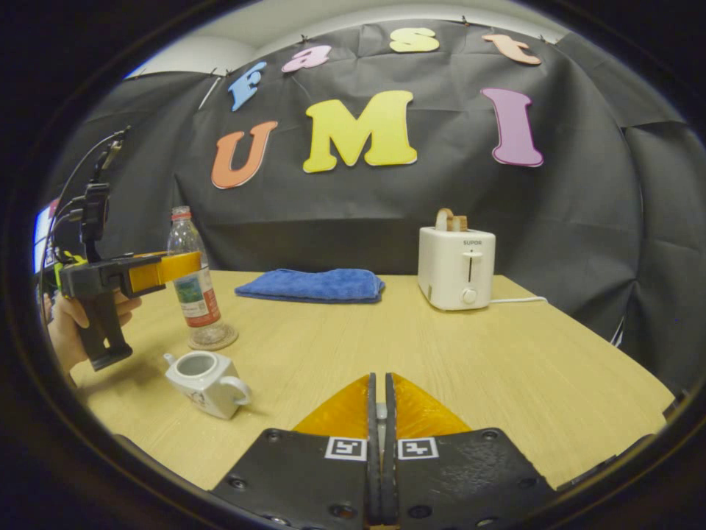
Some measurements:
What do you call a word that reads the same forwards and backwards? It is called a palindrome.
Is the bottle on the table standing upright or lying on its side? Standing upright
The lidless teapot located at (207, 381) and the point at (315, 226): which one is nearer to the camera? Looks like the lidless teapot located at (207, 381).
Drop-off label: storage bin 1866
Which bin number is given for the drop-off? Bin 1866
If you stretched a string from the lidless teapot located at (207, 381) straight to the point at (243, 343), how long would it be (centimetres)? Around 18.3 centimeters.
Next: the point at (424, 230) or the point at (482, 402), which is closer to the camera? The point at (482, 402) is the nearer one.
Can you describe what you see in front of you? A light wooden table holds several household items, with black sheeting and colourful letters behind it and a person's hand holding a device on the left.
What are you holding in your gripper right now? My gripper isn't holding anything.
